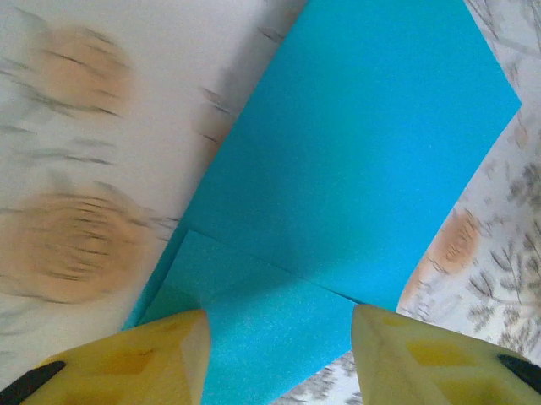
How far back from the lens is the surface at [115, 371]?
0.068 m
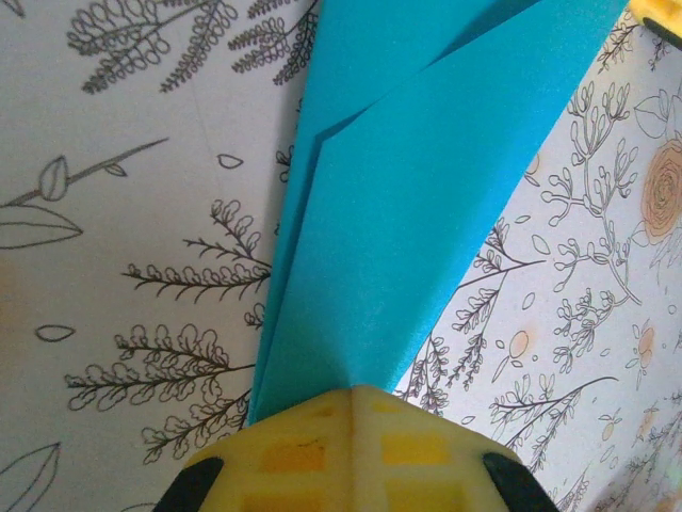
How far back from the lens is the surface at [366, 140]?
0.080 m
